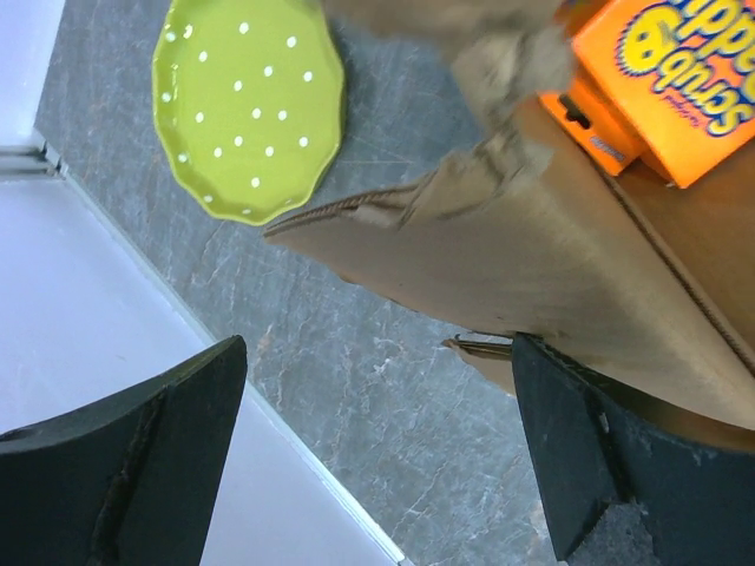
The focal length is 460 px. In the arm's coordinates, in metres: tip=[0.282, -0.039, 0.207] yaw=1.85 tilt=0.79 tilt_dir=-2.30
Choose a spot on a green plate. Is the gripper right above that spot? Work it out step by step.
Green plate: at (248, 71)
Where the gripper would land: (516, 252)
Gap right in the picture ≈ -0.216 m
Gap up in the picture ≈ 0.135 m
Picture right, in the arm's axes = (cos(yaw), sin(yaw)) = (cos(1.85), sin(1.85)) = (-0.276, 0.961)
Picture up, in the arm's axes = (-sin(yaw), cos(yaw)) = (-0.961, -0.276)
Move = gap right * picture right + gap up * picture up = -0.216 * (-0.276, 0.961) + 0.135 * (-0.961, -0.276) = (-0.070, -0.245) m
Goal = tip + move = (0.282, -0.039) + (-0.070, -0.245) = (0.212, -0.284) m
Distance to move = sqrt((-0.070)^2 + (-0.245)^2) = 0.255 m
Lined up (within 0.02 m)? 0.255 >= 0.02, so no
